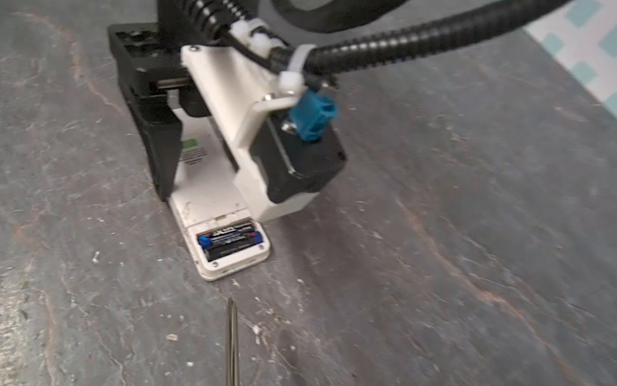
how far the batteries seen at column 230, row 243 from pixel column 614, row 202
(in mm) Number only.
383

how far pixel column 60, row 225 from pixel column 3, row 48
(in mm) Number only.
204

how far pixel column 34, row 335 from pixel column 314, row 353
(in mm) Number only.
175

